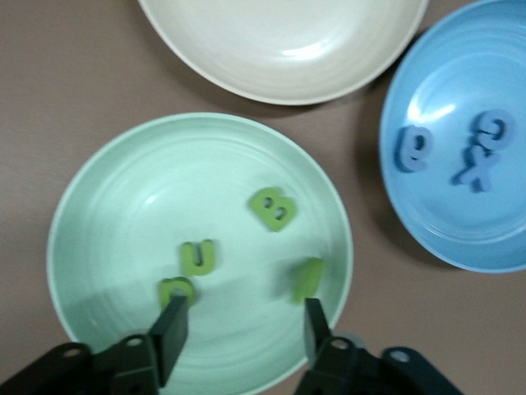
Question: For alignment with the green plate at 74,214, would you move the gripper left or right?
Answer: left

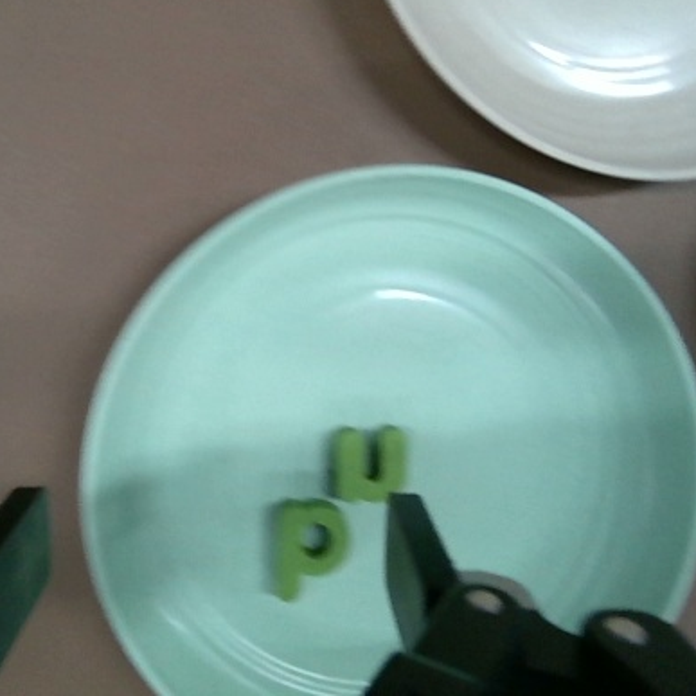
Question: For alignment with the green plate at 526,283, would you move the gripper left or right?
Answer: right

